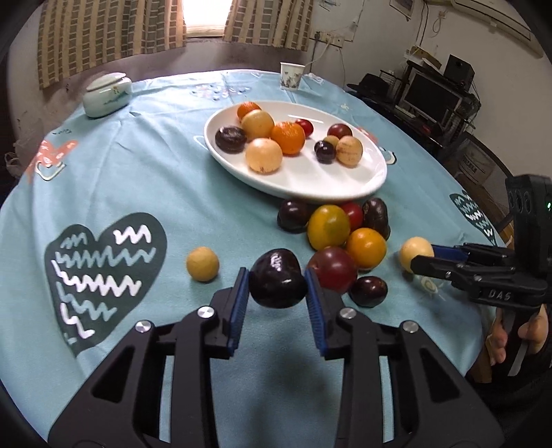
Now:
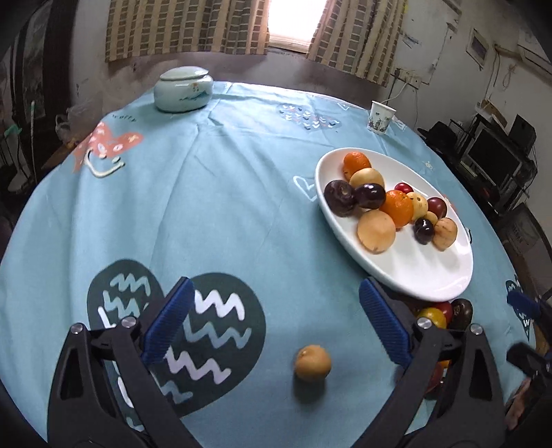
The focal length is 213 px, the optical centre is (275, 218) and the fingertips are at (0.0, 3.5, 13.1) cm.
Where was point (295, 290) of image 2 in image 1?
[191, 212]
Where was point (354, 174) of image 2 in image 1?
[243, 118]
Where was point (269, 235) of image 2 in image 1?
[171, 179]
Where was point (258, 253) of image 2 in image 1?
[162, 193]
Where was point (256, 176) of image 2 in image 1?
[163, 142]
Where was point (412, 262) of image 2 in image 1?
[311, 177]
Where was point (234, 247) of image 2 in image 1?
[144, 194]
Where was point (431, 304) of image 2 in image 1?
[328, 203]
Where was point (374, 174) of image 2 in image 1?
[261, 114]
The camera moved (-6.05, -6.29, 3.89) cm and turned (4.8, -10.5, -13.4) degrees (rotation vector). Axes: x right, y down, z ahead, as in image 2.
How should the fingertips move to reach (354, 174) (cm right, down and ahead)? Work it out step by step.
Match in image 1: (243, 118)
Lens distortion: too large to triangulate
Depth by eye: about 24.3 cm
Right of the camera: about 9.5 cm
Down from the camera: about -5.5 cm
From the fingertips = (right, down, depth) - fingertips = (9.5, -5.5, 24.3) - (0.0, 3.5, 13.1) = (9.5, -9.0, 11.2) cm
Between the fingers? no
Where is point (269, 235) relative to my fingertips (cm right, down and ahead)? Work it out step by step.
Match in image 1: (171, 179)
Lens distortion: too large to triangulate
Depth by eye: about 20.3 cm
Right of the camera = (x - centre x) * depth / focal length = (269 - 275) * 20.3 / 213 = -0.6 cm
Down from the camera = (y - centre y) * depth / focal length = (235 - 218) * 20.3 / 213 = 1.6 cm
From the fingertips = (right, down, depth) - fingertips = (-0.6, 1.6, 20.3) - (0.0, 3.5, 13.1) = (-0.6, -1.9, 7.2) cm
Between the fingers? no
